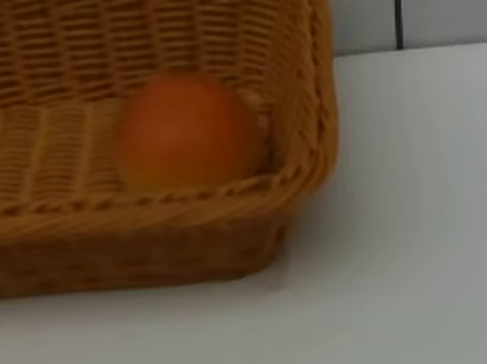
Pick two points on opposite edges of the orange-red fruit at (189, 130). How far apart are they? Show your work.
True size ~ 6.3 cm
Opposite edges: (117, 136), (258, 126)
Size in the image = sqrt((258 - 117)**2 + (136 - 126)**2) = 141 px
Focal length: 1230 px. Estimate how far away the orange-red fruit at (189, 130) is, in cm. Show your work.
Depth = focal length * true size / size in the image = 1230 * 6.3 / 141 = 55.0 cm
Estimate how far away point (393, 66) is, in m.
0.662
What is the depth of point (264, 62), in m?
0.640
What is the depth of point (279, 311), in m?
0.540
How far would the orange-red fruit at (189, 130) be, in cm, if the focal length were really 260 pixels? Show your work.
Depth = focal length * true size / size in the image = 260 * 6.3 / 141 = 11.6 cm
